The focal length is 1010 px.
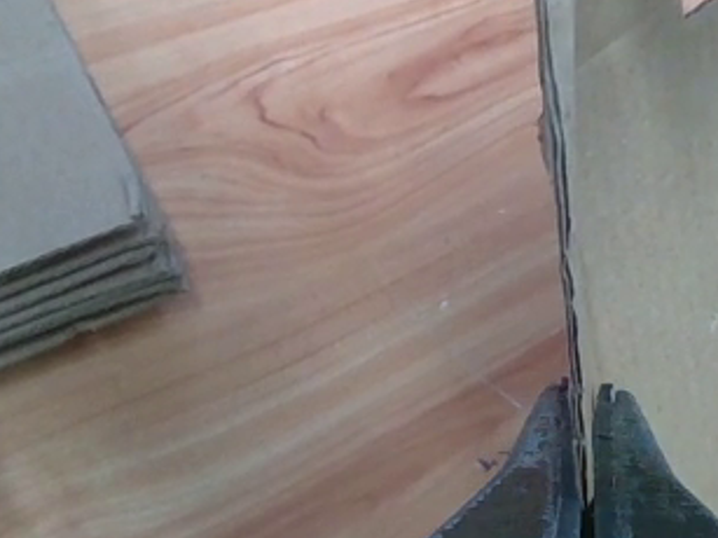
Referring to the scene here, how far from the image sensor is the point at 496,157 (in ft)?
0.977

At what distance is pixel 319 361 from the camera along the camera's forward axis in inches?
10.30

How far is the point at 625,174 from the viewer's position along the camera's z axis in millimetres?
142

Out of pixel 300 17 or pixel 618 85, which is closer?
pixel 618 85

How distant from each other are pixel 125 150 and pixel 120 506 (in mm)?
78

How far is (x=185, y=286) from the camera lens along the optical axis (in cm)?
24.5

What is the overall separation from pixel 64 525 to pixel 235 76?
0.425 ft

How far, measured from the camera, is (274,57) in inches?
12.00

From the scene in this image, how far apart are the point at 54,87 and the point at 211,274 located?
2.20 inches

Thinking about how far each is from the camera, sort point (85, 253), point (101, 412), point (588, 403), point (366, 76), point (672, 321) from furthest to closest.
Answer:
point (366, 76) > point (101, 412) > point (85, 253) > point (672, 321) > point (588, 403)

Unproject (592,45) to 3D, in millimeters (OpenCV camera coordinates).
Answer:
(30, -29, 130)

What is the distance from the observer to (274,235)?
0.909ft

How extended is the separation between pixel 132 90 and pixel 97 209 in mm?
79

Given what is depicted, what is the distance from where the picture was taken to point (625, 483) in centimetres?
10.0

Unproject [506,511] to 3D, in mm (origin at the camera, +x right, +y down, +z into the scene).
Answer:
(14, 23, 96)

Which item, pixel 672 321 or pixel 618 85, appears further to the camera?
pixel 672 321

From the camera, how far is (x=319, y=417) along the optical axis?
25.4cm

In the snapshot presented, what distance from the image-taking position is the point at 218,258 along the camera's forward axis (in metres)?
0.272

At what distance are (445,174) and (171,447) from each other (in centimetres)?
10.6

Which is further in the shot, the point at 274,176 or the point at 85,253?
the point at 274,176

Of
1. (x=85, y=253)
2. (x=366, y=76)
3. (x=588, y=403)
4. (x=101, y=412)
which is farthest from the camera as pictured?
(x=366, y=76)

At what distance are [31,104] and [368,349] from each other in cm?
9.5

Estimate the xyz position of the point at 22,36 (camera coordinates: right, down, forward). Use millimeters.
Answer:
(-75, -54, 259)
